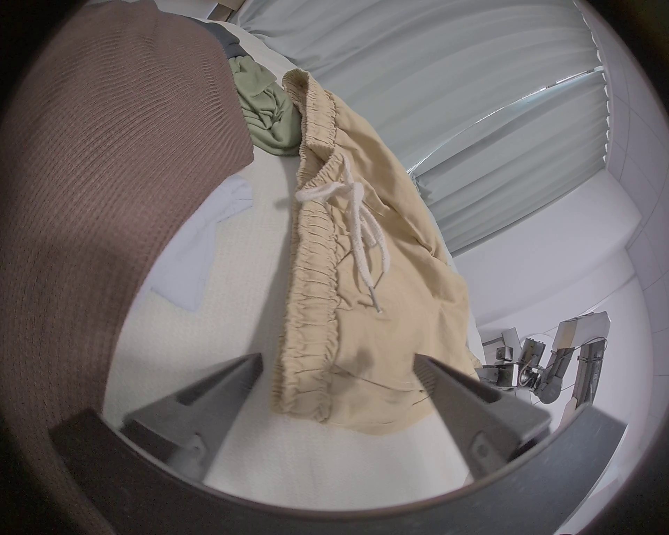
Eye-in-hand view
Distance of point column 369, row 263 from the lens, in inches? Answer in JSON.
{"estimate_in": 5.8}

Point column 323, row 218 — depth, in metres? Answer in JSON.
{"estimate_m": 0.130}

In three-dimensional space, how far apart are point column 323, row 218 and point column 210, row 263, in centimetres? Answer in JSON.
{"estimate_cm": 8.3}

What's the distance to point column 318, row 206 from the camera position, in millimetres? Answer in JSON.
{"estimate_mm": 131}

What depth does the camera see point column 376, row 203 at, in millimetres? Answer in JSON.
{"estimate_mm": 185}

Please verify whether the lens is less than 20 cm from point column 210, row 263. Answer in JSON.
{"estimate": true}

